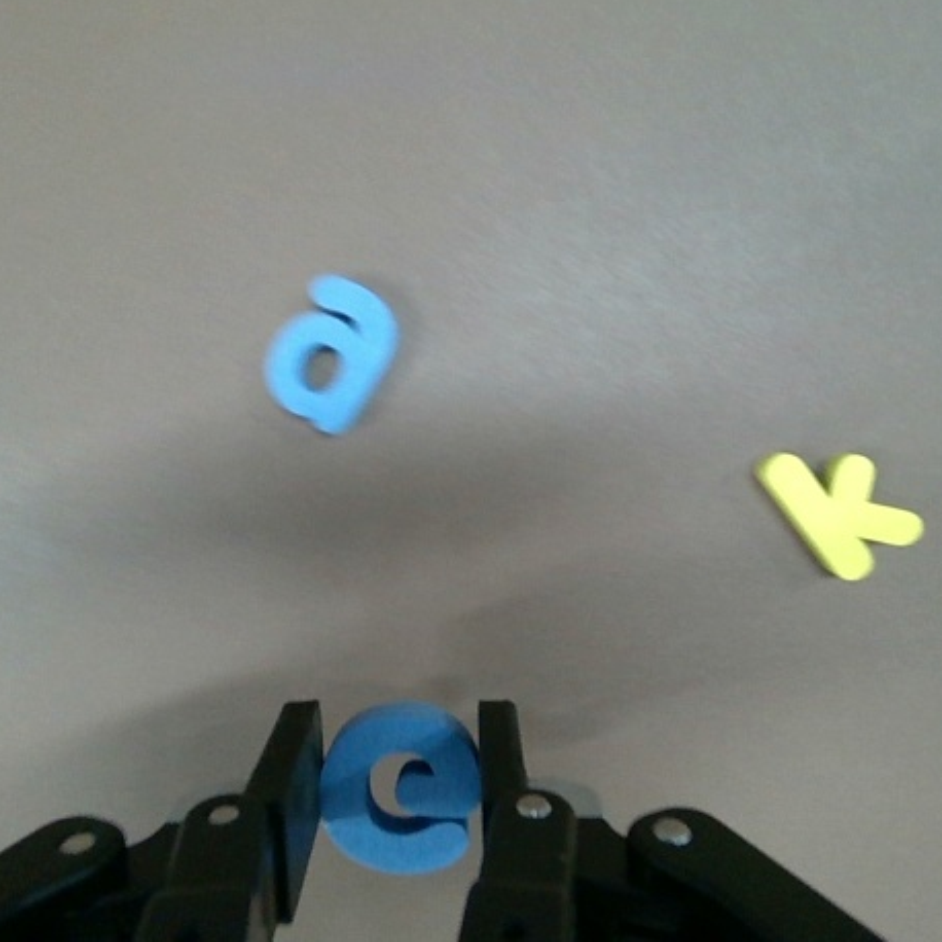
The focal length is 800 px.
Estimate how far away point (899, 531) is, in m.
0.176
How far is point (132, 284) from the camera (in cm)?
18.9
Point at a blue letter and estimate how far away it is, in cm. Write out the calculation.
Position in the image: (400, 790)
Endpoints: (401, 702), (401, 875)
Span in pixels = 875 - 702 = 173 px
Real span ≈ 3.3 cm
Distance = focal length · real span / span in pixels = 800 · 3.3 / 173 = 15.3 cm
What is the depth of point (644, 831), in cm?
10.8
